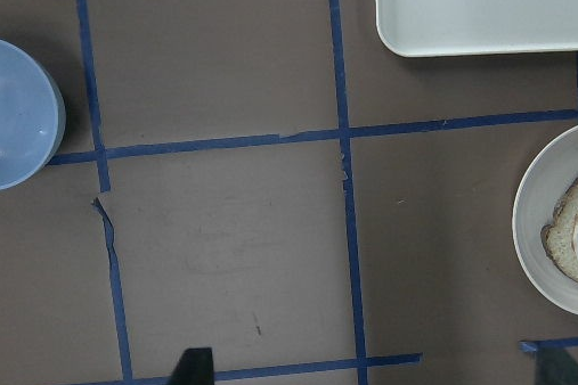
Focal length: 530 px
If the gripper wants to line up with the plate @ <555, 169>, which way should it move laterally?

right

fingertips past the plate @ <555, 169> after moving the gripper 0.8 metres forward?

Yes

